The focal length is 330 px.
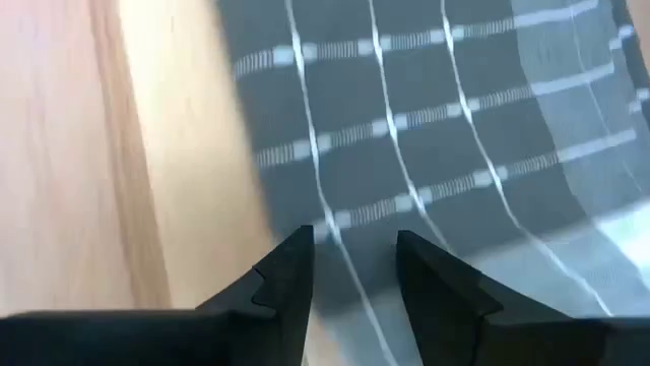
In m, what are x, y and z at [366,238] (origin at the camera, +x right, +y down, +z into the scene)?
(0.014, 0.019, 0.114)

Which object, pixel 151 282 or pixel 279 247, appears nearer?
pixel 279 247

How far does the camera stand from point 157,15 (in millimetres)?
115

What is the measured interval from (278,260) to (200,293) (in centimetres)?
5.3

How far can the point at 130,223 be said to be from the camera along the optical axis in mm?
109

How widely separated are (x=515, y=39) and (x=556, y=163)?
56 mm

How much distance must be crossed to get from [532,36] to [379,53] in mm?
73

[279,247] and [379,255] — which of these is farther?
[379,255]

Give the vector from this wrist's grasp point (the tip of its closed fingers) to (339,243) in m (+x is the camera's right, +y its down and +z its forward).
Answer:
(-0.006, 0.002, 0.003)

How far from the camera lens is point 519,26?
0.461 ft

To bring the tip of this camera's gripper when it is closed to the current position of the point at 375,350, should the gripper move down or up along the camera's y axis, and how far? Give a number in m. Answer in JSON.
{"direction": "down", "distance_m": 0.036}

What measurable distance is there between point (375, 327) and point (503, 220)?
2.56 inches

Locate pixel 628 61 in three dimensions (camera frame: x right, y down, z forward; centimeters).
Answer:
(13.9, -5.6, 15.0)

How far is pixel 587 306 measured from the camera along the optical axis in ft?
0.419

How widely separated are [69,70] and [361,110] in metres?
0.098

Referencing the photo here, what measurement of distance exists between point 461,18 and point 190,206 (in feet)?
0.429

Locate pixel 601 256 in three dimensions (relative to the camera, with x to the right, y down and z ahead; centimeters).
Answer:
(11.1, 2.9, 13.0)

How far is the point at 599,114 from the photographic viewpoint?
0.472 feet

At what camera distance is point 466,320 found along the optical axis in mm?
64

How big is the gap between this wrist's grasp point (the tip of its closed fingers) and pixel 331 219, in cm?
1.1

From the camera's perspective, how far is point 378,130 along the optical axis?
0.400 ft

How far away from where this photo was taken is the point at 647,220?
13.5 centimetres

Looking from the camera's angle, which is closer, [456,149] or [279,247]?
[279,247]

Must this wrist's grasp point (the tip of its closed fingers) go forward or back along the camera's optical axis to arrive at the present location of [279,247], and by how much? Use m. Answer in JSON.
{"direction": "back", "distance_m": 0.022}

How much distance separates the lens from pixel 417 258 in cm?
8.6
